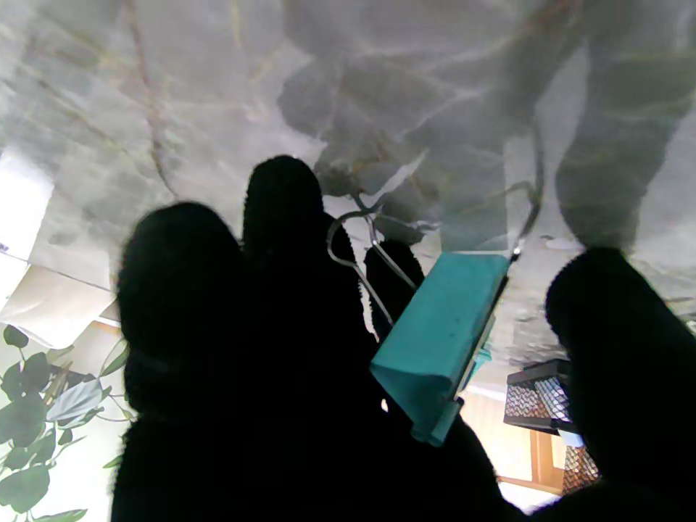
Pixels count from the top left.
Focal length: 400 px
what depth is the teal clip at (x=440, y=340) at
Close to 86 mm.
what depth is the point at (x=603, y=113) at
Close to 60 mm.
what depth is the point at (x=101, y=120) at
Close to 105 mm.
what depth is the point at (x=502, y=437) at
Close to 529 mm.
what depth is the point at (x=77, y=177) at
Close to 148 mm.
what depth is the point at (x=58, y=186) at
Close to 163 mm.
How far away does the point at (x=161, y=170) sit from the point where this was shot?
About 124 mm.
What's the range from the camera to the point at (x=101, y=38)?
It's about 76 mm away.
